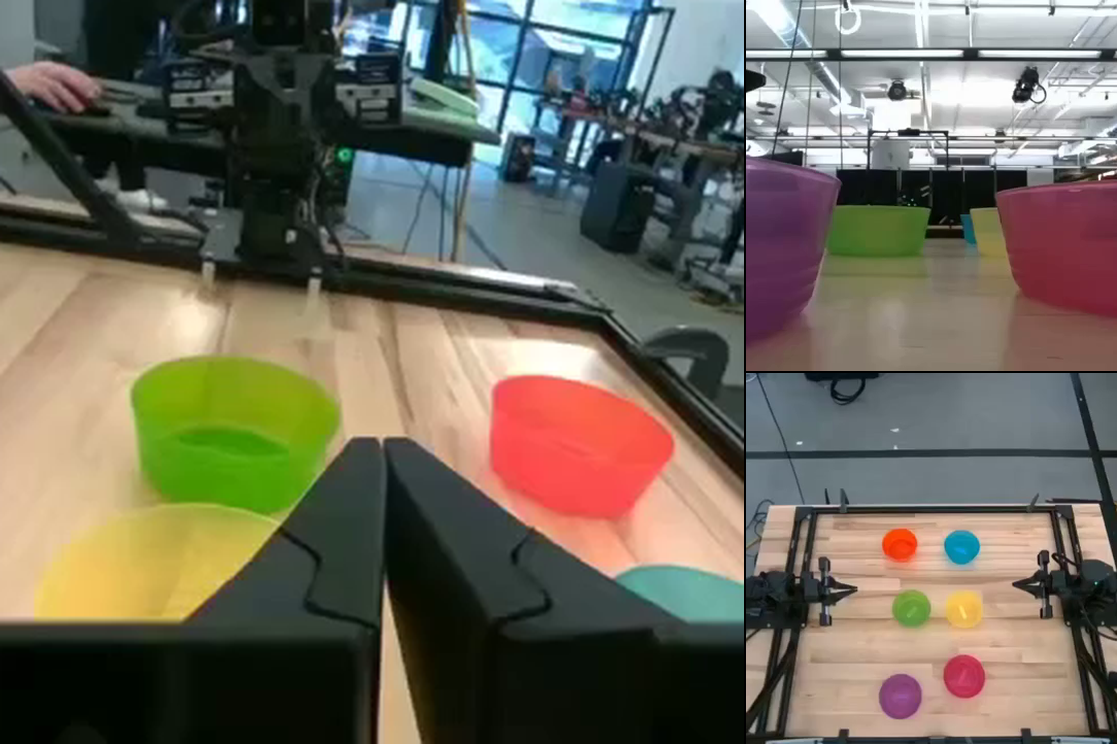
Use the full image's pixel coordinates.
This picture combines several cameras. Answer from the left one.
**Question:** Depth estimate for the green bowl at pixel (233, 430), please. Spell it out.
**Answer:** Forty-eight centimetres.

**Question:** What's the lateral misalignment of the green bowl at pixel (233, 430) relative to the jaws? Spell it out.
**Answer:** Seven centimetres left.

